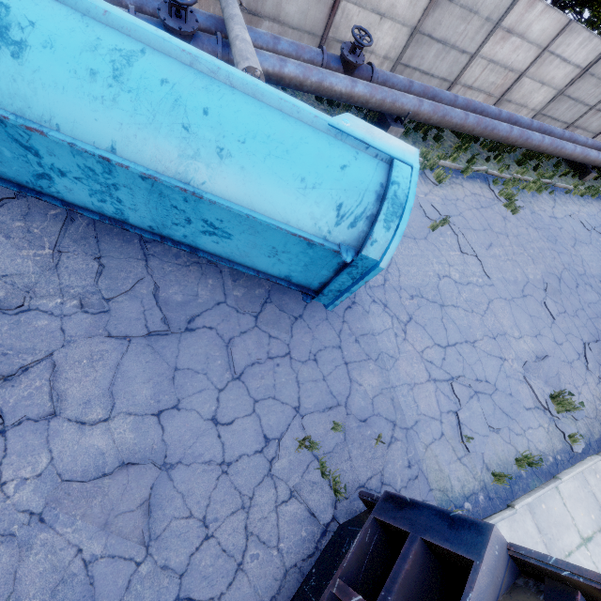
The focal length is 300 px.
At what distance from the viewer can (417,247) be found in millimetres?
7773

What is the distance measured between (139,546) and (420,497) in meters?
4.07

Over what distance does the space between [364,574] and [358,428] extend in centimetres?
189

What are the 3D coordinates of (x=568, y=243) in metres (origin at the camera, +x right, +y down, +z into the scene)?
(9.93, -2.10, 11.13)

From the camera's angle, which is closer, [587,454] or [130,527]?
[130,527]

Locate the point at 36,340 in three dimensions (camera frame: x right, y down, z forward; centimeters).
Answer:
(-347, 52, 394)

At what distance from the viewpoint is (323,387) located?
512cm

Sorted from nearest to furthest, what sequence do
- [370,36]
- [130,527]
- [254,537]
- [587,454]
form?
1. [130,527]
2. [254,537]
3. [587,454]
4. [370,36]

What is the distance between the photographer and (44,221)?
4.61 m

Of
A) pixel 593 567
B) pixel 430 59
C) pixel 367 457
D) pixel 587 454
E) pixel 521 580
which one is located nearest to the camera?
pixel 521 580

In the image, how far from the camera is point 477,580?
241 centimetres

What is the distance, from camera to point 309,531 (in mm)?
4113

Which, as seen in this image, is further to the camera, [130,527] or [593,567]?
[593,567]

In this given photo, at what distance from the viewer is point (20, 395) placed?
3.63 metres

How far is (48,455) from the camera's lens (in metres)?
3.51

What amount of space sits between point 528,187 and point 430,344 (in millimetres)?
9748

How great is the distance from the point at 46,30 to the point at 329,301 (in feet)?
15.0

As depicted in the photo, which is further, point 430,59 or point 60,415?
point 430,59

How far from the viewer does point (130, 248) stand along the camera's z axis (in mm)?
4945

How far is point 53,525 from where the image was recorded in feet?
10.8

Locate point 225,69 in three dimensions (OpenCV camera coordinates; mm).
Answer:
(-830, -2574, 3342)

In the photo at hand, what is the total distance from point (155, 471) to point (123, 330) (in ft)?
6.44

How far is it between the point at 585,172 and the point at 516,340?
1313 centimetres
